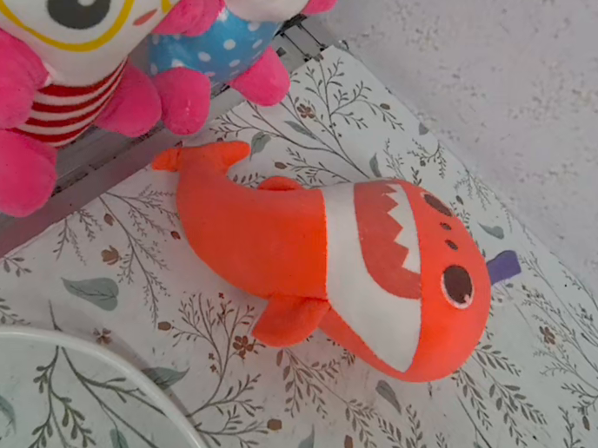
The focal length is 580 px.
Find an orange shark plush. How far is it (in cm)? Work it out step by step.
Location: (366, 265)
Endpoints: (181, 223), (489, 303)
Size in pixels = sqrt((489 - 181)^2 + (303 - 223)^2) = 318 px
Actual size: about 18.1 cm
Depth = focal length * actual size / size in pixels = 580 * 18.1 / 318 = 33.0 cm
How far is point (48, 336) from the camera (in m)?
0.308
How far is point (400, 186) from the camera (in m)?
0.345
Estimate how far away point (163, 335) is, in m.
0.336
